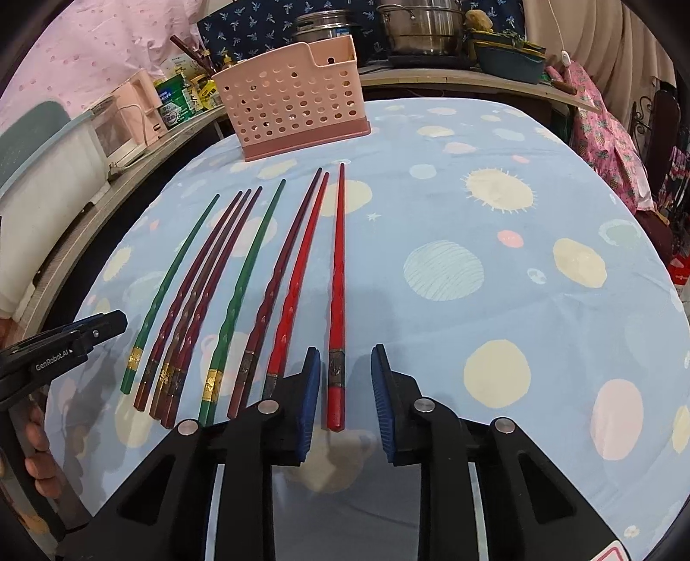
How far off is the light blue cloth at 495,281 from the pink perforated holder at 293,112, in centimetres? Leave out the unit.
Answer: 30.5
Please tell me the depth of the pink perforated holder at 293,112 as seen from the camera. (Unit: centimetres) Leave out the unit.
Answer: 28.2
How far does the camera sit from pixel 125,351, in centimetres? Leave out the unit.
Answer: 16.6
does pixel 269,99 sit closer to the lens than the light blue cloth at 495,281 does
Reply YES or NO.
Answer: NO
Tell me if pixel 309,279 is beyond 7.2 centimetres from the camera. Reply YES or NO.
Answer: YES
